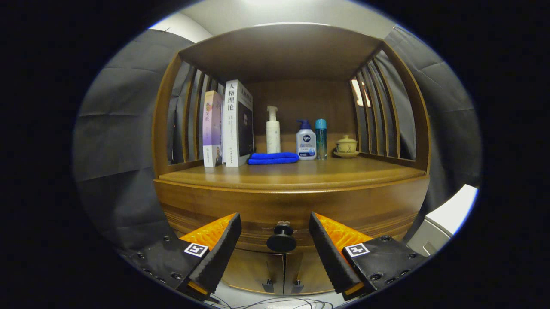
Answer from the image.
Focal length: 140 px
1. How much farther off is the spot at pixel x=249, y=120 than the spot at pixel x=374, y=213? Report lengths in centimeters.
26.7 cm.
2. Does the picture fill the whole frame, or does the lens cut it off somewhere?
The fisheye lens leaves a rounded view with black around the edges.
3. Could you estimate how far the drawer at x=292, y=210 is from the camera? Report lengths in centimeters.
17.7 cm.
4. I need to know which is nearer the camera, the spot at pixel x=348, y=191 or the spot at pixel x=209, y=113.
The spot at pixel x=348, y=191.
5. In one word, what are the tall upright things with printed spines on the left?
Books
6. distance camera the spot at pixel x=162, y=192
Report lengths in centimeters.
19.9 cm.
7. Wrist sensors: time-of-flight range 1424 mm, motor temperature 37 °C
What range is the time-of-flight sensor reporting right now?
1424 mm
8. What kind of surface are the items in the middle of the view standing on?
A brown wooden shelf
